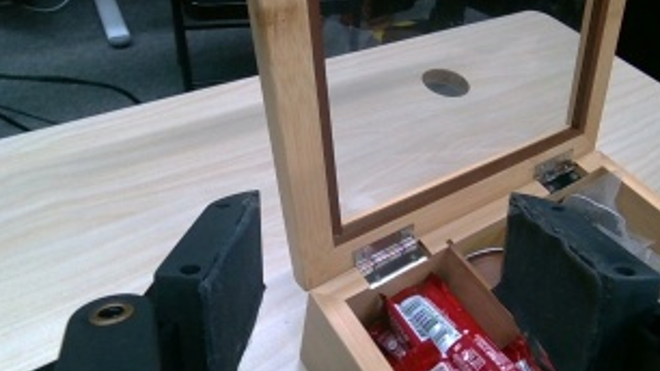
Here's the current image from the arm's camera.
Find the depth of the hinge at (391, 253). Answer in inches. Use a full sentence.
The camera sees the hinge at (391, 253) at a depth of 9.3 in.
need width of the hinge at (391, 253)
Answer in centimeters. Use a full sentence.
The hinge at (391, 253) measures 1.8 cm across.
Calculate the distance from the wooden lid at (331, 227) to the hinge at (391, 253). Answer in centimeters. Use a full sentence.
distance from the wooden lid at (331, 227) to the hinge at (391, 253) is roughly 4.1 cm
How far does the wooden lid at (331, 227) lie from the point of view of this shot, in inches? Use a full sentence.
The wooden lid at (331, 227) sits 8.3 in from the camera.
